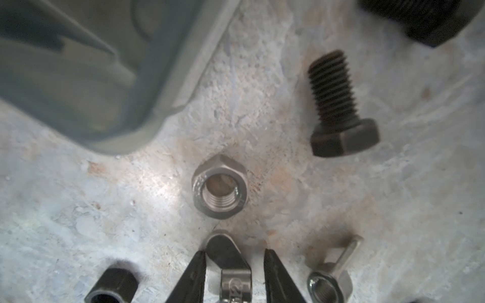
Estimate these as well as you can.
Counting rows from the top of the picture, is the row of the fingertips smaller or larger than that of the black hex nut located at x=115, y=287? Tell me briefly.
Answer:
The row number is smaller for the fingertips.
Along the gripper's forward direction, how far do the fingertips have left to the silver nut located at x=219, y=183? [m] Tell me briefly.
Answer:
0.009 meters along the approach axis.
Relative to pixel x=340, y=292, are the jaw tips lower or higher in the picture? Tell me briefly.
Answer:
In the picture, the jaw tips appear higher than pixel x=340, y=292.
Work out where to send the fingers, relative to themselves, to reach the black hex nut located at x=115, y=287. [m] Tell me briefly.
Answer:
Looks like 0.061 meters left, 0.007 meters down and 0.009 meters back.
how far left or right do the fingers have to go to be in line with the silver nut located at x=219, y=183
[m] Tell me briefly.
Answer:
Should be 0.006 meters left.
